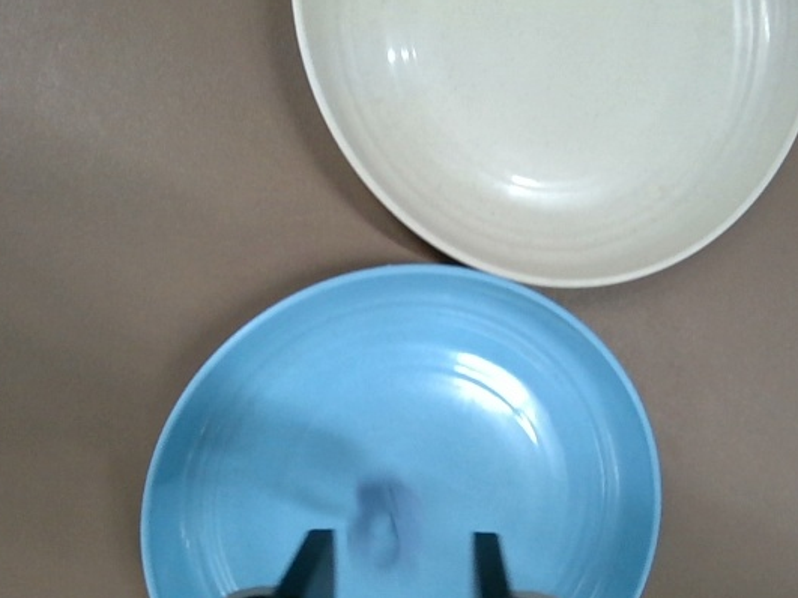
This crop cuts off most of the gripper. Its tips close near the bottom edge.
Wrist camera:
distance left right from fingers to the cream plate near (570, 140)?
A) right by 61 millimeters B) left by 61 millimeters
Answer: A
Project the fingertip-to-cream plate near (570, 140) vector onto the approach axis: how long is it?
A) 74 millimeters B) 126 millimeters C) 43 millimeters D) 215 millimeters
Answer: A
Am I, at my fingertips, closer than 48 millimeters to the blue plate near (409, 407)?
A) Yes B) No
Answer: B
